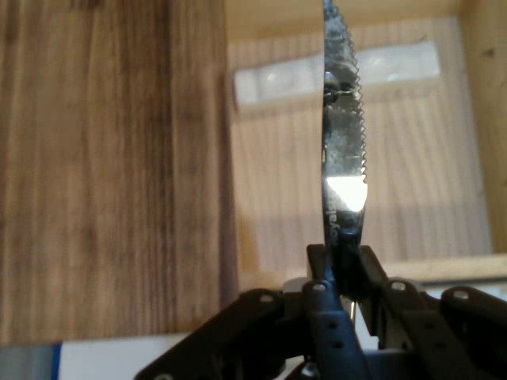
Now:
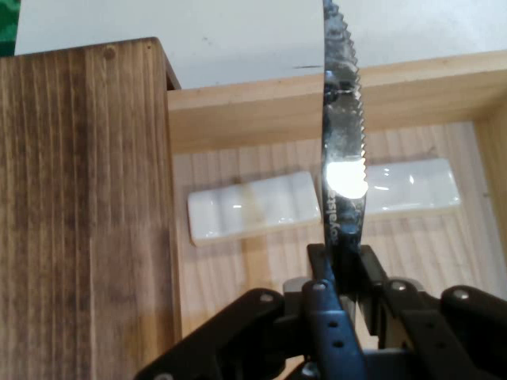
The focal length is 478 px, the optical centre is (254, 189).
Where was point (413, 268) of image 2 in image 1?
[403, 129]
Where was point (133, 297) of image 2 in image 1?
[202, 117]
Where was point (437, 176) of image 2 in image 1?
[426, 56]
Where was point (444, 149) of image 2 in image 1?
[432, 36]
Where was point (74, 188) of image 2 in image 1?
[161, 49]
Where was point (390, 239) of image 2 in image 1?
[385, 106]
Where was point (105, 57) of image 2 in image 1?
out of view
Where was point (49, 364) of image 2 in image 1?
[149, 157]
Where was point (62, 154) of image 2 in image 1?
[151, 26]
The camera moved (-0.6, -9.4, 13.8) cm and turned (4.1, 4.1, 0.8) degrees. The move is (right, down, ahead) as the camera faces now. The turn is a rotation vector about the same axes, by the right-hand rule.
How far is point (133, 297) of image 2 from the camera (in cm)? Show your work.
Same point in image 1: (202, 117)
Lens distortion: small
Without the rotation = (202, 117) rotated by (-4.1, -4.1, -0.8) degrees = (167, 152)
Disparity in y = 152 - 297 = -145 px
Pixels from centre = 152 - 189 = -37 px
Depth = (focal length * move down - pixels from centre * move ahead) / disparity = (478 * (-9.4) - (-37) * 13.8) / (-145) = (-4493.2 - (-510.6)) / (-145) = -3982.6 / (-145) = 27.5 cm
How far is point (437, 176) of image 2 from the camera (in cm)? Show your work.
Same point in image 1: (426, 56)
Lens distortion: small
Without the rotation = (426, 56) rotated by (-4.1, -4.1, -0.8) degrees = (384, 93)
Disparity in y = 93 - 176 = -83 px
Pixels from centre = 93 - 189 = -96 px
Depth = (focal length * move down - pixels from centre * move ahead) / disparity = (478 * (-9.4) - (-96) * 13.8) / (-83) = (-4493.2 - (-1324.8)) / (-83) = -3168.4 / (-83) = 38.2 cm
